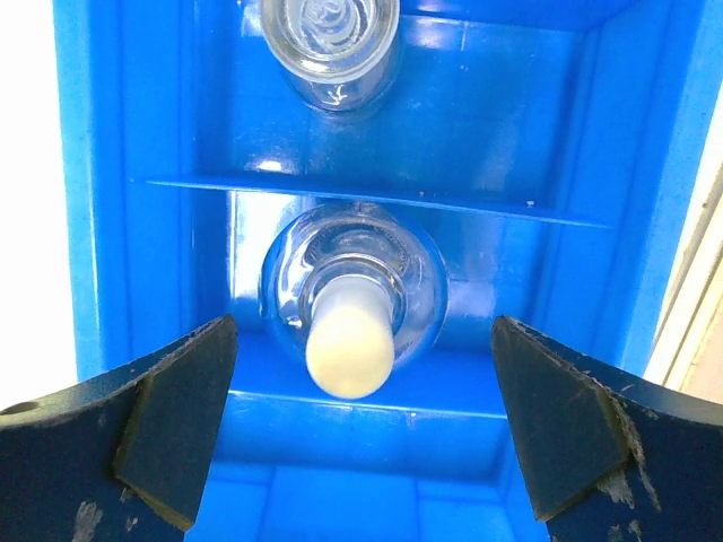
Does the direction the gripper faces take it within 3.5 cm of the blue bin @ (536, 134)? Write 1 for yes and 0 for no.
0
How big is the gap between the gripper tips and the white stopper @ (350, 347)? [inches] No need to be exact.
1
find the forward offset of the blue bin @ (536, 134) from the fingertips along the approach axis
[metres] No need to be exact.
0.10
